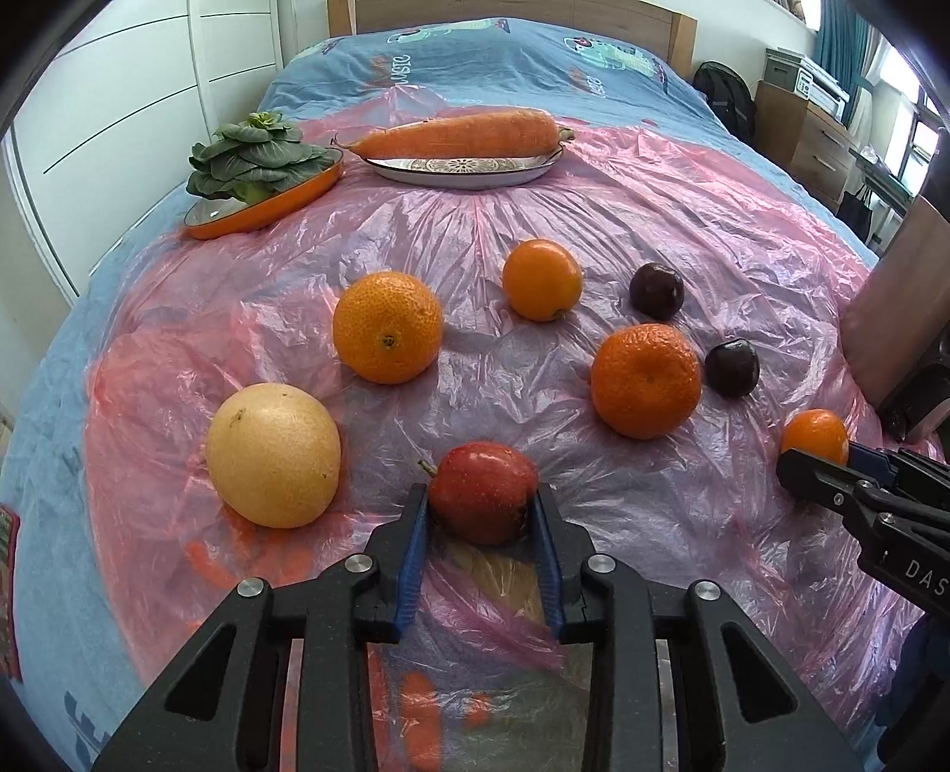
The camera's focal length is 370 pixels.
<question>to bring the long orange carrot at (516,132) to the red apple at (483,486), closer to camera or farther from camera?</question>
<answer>closer</answer>
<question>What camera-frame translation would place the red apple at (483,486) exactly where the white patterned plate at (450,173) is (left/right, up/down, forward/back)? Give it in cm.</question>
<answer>left 2.1 centimeters, up 19.2 centimeters, forward 13.2 centimeters</answer>
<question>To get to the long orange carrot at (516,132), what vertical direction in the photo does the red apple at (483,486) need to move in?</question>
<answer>up</answer>
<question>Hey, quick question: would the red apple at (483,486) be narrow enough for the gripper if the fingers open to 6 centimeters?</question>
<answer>yes</answer>
